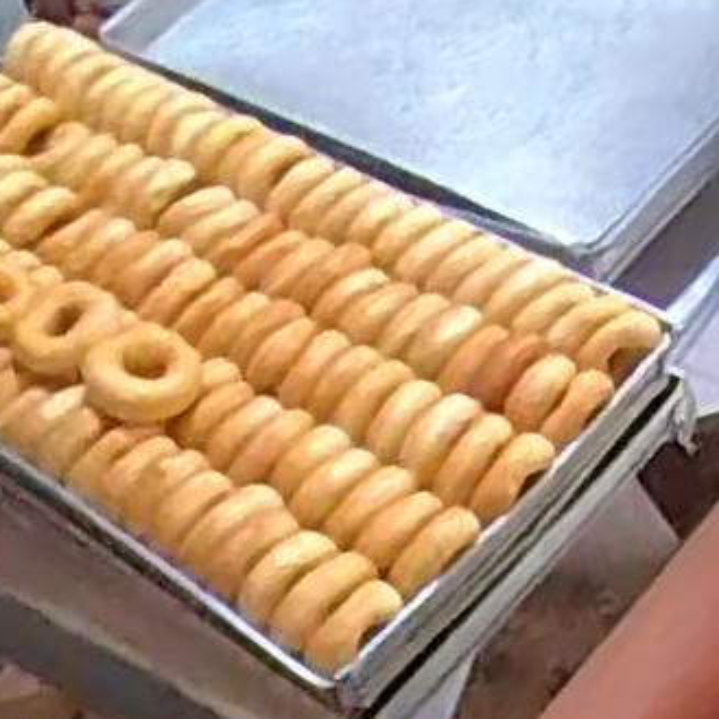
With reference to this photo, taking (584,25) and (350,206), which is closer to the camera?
(350,206)

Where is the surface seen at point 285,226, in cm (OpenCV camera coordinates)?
(-5.4, -9.8, 106.8)

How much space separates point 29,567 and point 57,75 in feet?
1.45

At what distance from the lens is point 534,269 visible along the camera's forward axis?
1012mm

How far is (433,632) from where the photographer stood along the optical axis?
0.86m

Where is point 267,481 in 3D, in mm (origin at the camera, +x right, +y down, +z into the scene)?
(-56, 76, 887)

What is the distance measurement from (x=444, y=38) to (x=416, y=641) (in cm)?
66.5

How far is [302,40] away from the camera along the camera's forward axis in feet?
4.39

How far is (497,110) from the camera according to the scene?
49.65 inches

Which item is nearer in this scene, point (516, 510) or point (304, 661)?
point (304, 661)

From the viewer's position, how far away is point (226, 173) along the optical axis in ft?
3.65

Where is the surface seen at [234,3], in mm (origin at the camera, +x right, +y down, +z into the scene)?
(-115, -331, 1356)

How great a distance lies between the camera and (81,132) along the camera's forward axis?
1184 millimetres

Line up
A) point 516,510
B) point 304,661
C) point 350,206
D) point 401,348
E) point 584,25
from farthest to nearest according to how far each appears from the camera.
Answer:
point 584,25
point 350,206
point 401,348
point 516,510
point 304,661

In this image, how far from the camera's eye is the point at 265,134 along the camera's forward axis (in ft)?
3.72

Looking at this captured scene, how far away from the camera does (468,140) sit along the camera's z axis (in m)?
1.24

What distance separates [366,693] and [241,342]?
0.27 metres

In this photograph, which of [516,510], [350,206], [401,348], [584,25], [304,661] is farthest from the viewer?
[584,25]

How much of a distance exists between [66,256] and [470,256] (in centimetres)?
30.1

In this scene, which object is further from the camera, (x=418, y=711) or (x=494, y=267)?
(x=494, y=267)

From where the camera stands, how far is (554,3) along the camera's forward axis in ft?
4.43

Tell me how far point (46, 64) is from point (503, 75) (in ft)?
1.30

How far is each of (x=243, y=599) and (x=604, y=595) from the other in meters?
0.87
